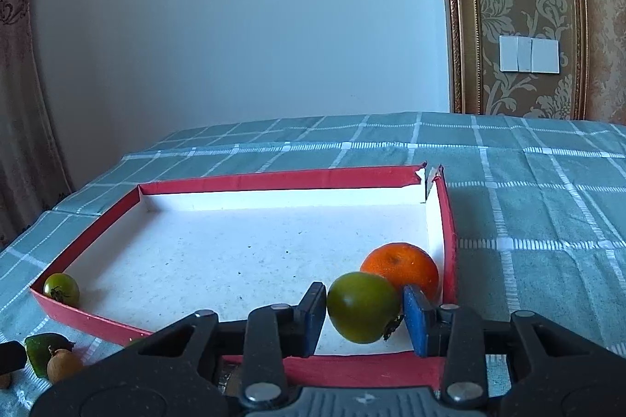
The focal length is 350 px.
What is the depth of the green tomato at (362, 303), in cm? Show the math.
Actual size: about 3.0 cm
Endpoints: (351, 340), (373, 273)
Size in pixels = sqrt((373 - 351)^2 + (340 - 273)^2) = 71 px
Depth = focal length * actual size / size in pixels = 350 * 3.0 / 71 = 14.8 cm
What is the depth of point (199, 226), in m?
0.300
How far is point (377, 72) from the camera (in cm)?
79.1
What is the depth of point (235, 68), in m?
0.771
